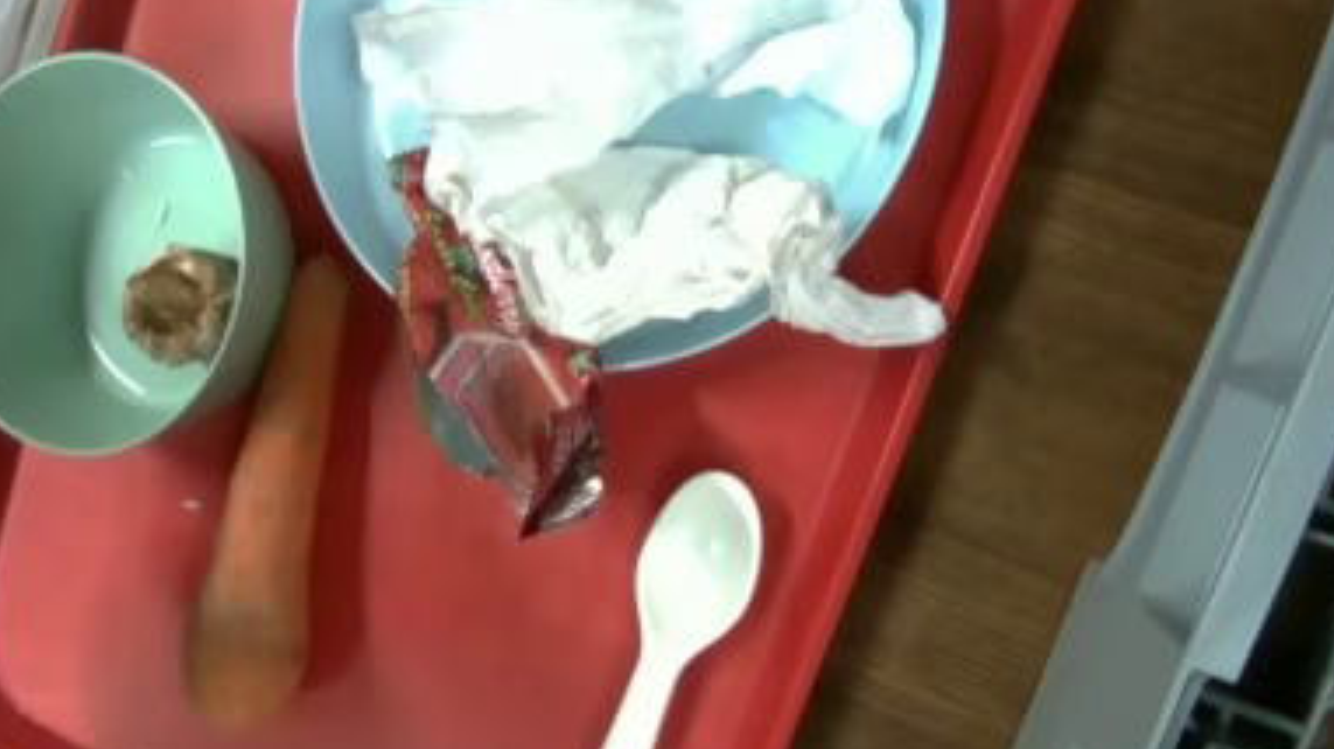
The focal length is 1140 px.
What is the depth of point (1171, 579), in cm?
22.8
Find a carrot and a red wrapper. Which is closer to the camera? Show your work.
Carrot: at (253, 610), depth ≈ 33.7 cm
Red wrapper: at (509, 397), depth ≈ 30.5 cm
Comparison: 30.5 < 33.7
Closer: red wrapper
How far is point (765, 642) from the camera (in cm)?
32.0
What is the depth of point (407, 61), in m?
0.30
